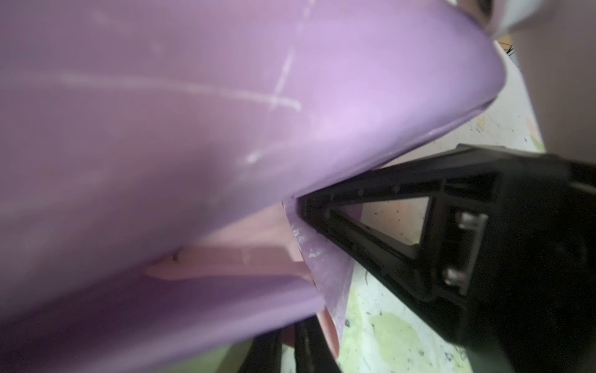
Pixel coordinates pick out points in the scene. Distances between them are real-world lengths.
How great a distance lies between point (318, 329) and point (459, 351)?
0.12m

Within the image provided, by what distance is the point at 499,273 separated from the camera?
0.07m

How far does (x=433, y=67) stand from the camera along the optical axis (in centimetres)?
5.2

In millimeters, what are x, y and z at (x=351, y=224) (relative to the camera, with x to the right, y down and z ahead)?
(31, 22, 109)

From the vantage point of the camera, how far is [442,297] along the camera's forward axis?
0.08 metres

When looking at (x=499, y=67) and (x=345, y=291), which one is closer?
(x=499, y=67)

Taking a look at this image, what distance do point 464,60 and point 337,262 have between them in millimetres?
97

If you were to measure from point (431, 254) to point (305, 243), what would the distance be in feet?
0.19

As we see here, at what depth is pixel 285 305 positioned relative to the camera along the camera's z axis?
3.14 inches

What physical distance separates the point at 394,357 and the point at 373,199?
8.6cm

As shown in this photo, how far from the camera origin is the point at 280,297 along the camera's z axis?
83 mm

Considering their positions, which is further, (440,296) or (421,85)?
(440,296)

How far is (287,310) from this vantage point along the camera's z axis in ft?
0.26

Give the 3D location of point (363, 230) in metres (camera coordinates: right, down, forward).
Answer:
(0.037, 0.024, 0.107)

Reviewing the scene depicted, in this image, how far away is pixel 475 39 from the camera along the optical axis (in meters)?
0.06

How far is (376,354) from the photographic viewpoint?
10.8 cm

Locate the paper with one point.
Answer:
(226, 129)

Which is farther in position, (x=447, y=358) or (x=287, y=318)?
(x=447, y=358)
